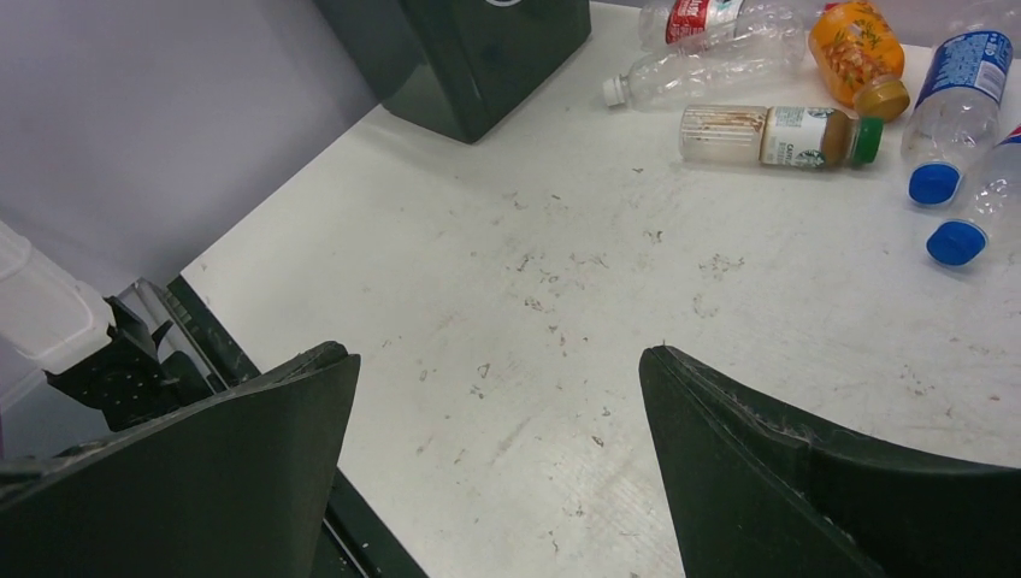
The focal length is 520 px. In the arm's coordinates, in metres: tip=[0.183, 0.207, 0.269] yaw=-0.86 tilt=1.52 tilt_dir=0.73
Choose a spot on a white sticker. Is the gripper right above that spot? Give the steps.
White sticker: at (796, 123)
Where the gripper would land: (622, 542)
Gap right in the image ≈ 0.204 m
Gap up in the image ≈ 0.323 m
Image right, in the arm's axes = (cos(yaw), sin(yaw)) = (cos(-0.86), sin(-0.86)) = (0.652, -0.758)
Image up, in the arm's axes = (-sin(yaw), cos(yaw)) = (0.758, 0.652)
Move = gap right × image right + gap up × image up = 0.204 × (0.652, -0.758) + 0.323 × (0.758, 0.652) = (0.378, 0.056) m
Goal = tip + move = (0.183, 0.207) + (0.378, 0.056) = (0.561, 0.263) m
Length of the move = √(0.378² + 0.056²) = 0.382 m
Lined up (within 0.02 m)? 0.382 ≥ 0.02, so no
